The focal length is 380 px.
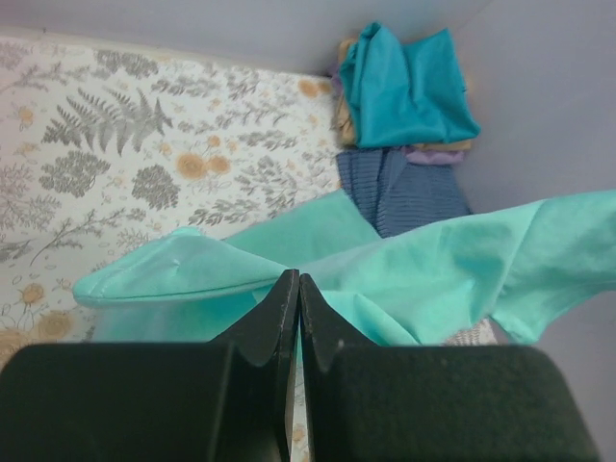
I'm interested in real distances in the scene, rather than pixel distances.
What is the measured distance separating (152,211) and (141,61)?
0.229 metres

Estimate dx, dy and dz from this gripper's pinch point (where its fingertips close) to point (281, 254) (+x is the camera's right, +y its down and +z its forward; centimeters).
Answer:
(-2.4, 0.9, 36.6)

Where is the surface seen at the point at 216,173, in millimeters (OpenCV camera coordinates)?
(-118, -85, 527)

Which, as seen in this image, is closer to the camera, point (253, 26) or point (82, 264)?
point (82, 264)

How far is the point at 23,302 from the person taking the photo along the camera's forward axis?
0.367 metres

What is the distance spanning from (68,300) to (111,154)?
0.183 metres

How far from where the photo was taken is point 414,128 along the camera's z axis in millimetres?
645

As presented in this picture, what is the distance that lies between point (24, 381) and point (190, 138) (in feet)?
1.743

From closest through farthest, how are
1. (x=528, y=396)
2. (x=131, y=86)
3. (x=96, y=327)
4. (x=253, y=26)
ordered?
(x=528, y=396), (x=96, y=327), (x=131, y=86), (x=253, y=26)

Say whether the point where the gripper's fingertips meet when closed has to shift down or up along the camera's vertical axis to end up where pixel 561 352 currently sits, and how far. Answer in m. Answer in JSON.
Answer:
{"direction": "down", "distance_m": 0.191}

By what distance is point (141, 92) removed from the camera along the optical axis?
0.511m

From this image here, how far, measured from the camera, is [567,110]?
612 mm

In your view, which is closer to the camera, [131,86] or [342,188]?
[131,86]

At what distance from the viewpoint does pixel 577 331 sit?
2.083 ft

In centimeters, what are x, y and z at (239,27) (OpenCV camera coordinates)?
(-9.4, -31.6, 57.2)

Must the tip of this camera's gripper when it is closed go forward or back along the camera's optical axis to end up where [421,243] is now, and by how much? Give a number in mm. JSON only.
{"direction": "forward", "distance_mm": 93}

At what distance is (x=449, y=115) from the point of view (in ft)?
2.218

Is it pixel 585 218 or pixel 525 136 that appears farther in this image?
pixel 525 136

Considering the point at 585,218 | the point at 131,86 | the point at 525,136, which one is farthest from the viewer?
the point at 525,136

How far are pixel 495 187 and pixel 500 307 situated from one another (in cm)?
50.9

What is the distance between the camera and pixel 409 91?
2.257ft

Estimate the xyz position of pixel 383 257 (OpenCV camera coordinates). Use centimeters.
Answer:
(5.0, 1.4, 22.7)

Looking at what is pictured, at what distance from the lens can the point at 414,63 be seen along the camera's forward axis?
2.265ft

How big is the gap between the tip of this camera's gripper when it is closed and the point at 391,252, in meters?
0.099

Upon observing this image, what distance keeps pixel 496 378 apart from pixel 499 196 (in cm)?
78.5

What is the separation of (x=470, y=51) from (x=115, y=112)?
65.5 centimetres

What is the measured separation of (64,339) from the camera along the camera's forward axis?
0.374 m
